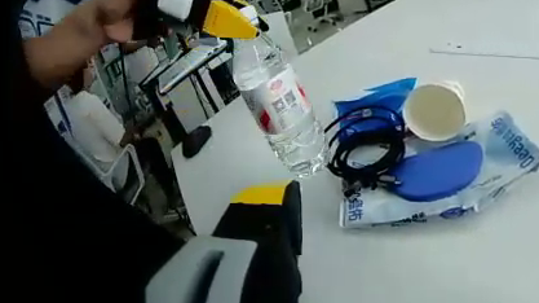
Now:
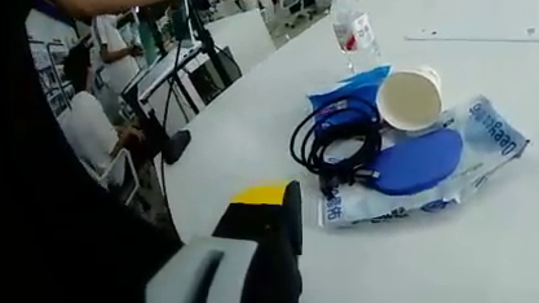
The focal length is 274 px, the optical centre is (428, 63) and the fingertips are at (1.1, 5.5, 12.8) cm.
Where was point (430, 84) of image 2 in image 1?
[456, 98]
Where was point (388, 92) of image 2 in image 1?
[414, 103]
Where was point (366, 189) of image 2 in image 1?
[388, 194]
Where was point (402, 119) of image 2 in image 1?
[427, 130]
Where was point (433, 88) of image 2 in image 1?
[459, 102]
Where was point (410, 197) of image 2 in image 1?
[430, 203]
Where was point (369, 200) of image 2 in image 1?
[390, 204]
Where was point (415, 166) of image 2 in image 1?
[437, 174]
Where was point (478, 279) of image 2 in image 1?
[489, 284]
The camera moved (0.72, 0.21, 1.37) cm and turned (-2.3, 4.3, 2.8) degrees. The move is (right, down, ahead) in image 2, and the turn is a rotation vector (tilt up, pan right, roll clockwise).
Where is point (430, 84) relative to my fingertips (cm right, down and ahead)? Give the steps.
Same point in image 1: (456, 98)
Lens distortion: small
Without the rotation = (456, 98) rotated by (2.3, -4.3, -2.8) degrees = (437, 86)
Disparity in x = 437 - 430 = 7 px, too small to triangulate
Depth ≈ 31.2 cm
Right of the camera = (x - centre x) · depth / focal length = (430 - 428) · 31.2 / 274 = 0.2 cm
Down from the camera = (y - centre y) · depth / focal length = (84 - 63) · 31.2 / 274 = 2.4 cm
Offset = (right, down, depth) - fingertips = (0.2, 2.4, 31.2) - (1.1, 5.5, 12.8) = (-0.9, -3.1, 18.4) cm
Between the fingers? no
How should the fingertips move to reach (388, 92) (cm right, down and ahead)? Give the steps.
Same point in image 1: (414, 103)
Lens distortion: small
Without the rotation = (414, 103) rotated by (2.3, -4.3, -2.8) degrees = (395, 93)
Disparity in x = 395 - 388 = 7 px, too small to triangulate
Depth ≈ 31.9 cm
Right of the camera = (x - centre x) · depth / focal length = (388 - 428) · 31.9 / 274 = -4.7 cm
Down from the camera = (y - centre y) · depth / focal length = (92 - 63) · 31.9 / 274 = 3.4 cm
Offset = (right, down, depth) - fingertips = (-4.7, 3.4, 31.9) - (1.1, 5.5, 12.8) = (-5.8, -2.1, 19.1) cm
Between the fingers? no
